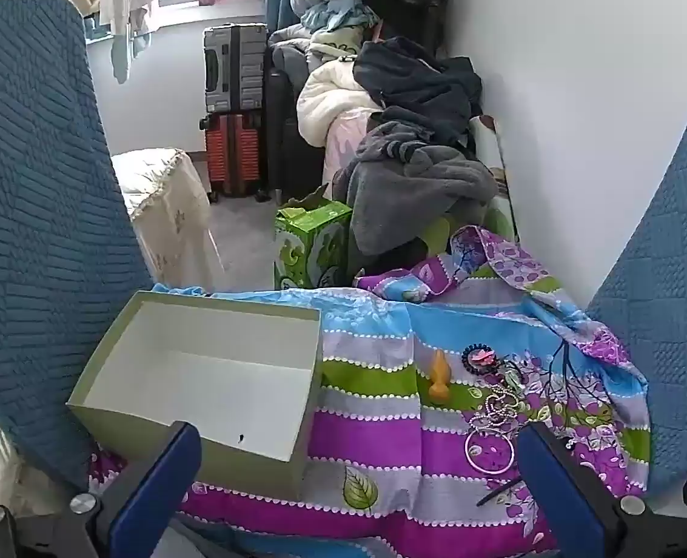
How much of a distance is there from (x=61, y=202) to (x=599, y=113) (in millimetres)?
895

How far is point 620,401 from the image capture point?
1.376 ft

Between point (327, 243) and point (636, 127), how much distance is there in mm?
762

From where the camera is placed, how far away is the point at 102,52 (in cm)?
157.3

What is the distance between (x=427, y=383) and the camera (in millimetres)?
460

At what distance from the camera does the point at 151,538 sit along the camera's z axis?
6.7cm

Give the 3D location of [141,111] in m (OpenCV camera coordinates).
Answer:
(-1.240, -1.058, 1.894)

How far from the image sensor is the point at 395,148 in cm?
80.4

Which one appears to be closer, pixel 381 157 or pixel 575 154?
pixel 575 154

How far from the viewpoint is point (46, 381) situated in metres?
0.28

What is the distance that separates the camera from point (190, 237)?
2.744 ft

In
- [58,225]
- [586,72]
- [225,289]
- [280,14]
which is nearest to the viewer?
[58,225]

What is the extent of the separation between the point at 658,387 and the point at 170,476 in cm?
57.5

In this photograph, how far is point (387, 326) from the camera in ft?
1.74

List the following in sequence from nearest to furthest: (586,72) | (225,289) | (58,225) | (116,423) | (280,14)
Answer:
(116,423) < (58,225) < (586,72) < (225,289) < (280,14)

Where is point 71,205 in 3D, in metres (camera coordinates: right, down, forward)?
(-0.314, -0.093, 0.343)

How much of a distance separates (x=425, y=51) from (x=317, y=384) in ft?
3.50

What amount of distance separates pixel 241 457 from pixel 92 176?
1.236 ft

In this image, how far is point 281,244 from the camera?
3.060 ft

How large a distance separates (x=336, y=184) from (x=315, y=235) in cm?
21.2

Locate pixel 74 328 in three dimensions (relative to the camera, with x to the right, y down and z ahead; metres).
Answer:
(-0.305, 0.047, 0.340)

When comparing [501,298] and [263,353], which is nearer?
[263,353]

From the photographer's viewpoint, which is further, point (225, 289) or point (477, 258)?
point (225, 289)
